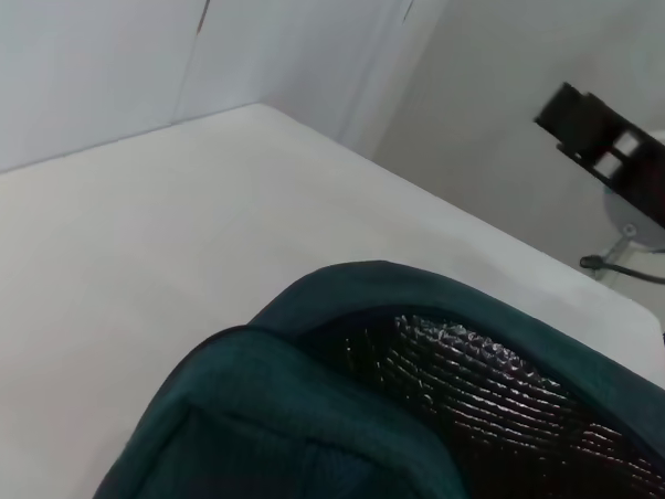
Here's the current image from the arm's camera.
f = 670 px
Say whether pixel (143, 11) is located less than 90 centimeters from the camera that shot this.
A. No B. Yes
B
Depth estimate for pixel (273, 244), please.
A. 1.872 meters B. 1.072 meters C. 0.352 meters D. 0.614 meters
D
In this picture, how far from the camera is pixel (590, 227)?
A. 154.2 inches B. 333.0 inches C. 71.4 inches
C
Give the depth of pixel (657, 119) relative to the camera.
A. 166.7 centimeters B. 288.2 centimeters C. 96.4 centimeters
A
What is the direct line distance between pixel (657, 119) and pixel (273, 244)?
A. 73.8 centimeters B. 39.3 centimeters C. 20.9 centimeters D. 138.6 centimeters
D
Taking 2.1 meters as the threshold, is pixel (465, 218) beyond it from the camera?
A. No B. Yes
A
